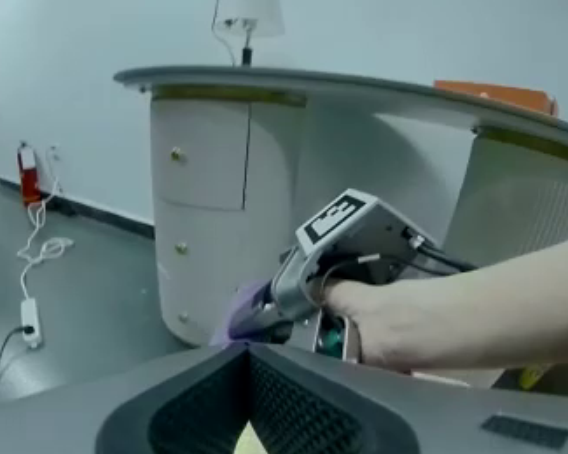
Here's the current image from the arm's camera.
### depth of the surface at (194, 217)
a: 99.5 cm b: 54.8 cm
b

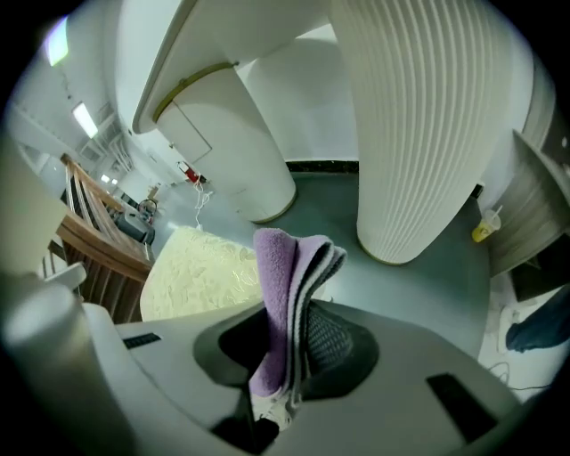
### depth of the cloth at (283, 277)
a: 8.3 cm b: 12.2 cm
a

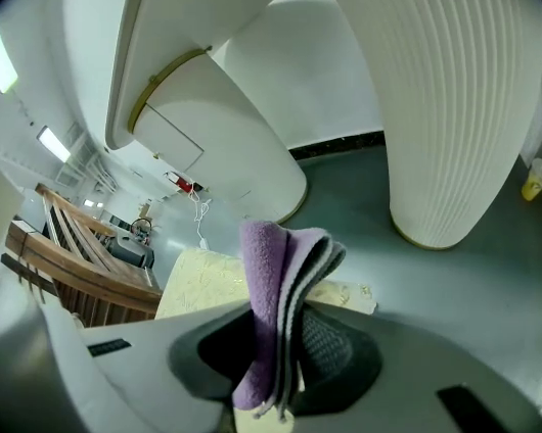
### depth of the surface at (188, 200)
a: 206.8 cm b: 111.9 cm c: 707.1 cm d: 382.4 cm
a

